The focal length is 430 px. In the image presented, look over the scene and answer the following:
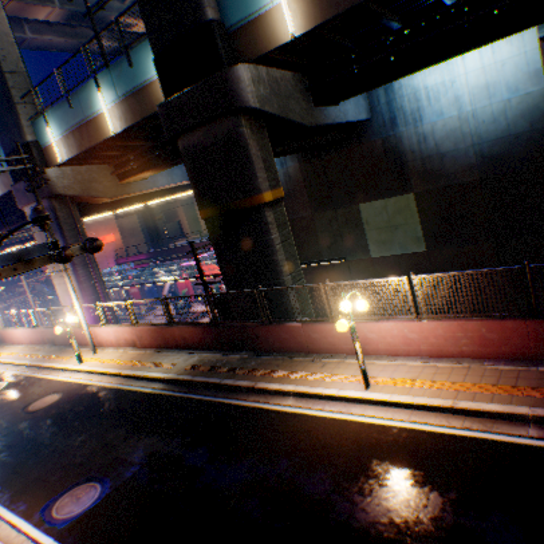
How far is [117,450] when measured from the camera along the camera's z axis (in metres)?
11.5

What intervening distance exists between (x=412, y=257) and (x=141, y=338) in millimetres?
13869

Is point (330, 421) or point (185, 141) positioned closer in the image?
point (330, 421)

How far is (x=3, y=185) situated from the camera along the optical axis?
26799 millimetres

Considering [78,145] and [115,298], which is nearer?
[78,145]

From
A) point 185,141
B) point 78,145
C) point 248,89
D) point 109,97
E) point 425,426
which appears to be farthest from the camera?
point 78,145

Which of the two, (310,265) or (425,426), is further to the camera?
(310,265)

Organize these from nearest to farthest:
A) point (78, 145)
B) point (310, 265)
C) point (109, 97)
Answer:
1. point (109, 97)
2. point (78, 145)
3. point (310, 265)

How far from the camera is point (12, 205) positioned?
110ft

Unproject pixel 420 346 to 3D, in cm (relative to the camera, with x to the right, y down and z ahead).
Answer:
(381, 190, 1113)

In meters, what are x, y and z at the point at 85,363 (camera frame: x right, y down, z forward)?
(-8.31, 4.05, 19.19)

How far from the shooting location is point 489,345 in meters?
10.1

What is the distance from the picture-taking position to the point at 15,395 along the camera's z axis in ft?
59.9

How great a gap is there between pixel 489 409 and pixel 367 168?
15.7 metres

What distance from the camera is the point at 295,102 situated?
51.8 feet

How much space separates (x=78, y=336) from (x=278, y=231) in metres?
13.2

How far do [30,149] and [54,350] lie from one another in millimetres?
10763

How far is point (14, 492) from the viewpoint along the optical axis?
35.8ft

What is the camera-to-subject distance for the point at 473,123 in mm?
18541

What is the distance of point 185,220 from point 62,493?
7109 centimetres

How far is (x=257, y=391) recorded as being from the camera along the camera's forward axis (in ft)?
40.6

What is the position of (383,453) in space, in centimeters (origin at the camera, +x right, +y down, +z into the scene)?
(218, 352, 848)

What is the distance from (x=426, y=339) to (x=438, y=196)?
11.6 meters
